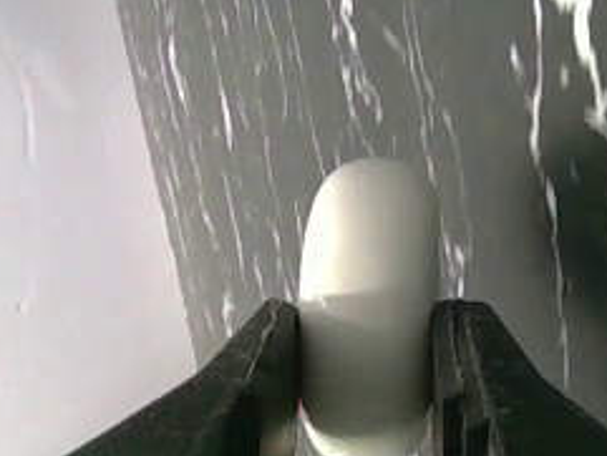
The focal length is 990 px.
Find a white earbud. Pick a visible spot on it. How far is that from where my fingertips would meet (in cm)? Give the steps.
Where the fingertips would meet: pixel (370, 317), depth ~ 14.9 cm
White earbud: pixel (368, 260), depth ~ 13.8 cm
Ahead = object depth - fingertip depth = 13.8 - 14.9 = -1.1 cm
Right of the fingertips ~ 0.0 cm
Down from the fingertips ~ -0.9 cm
Straight-line distance = sqrt(ahead**2 + right**2 + down**2) = sqrt((-1.1)**2 + 0.0**2 + (-0.9)**2) = 1.4 cm
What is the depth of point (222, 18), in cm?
37.2
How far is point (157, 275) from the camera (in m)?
0.832
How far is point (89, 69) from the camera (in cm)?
77.6
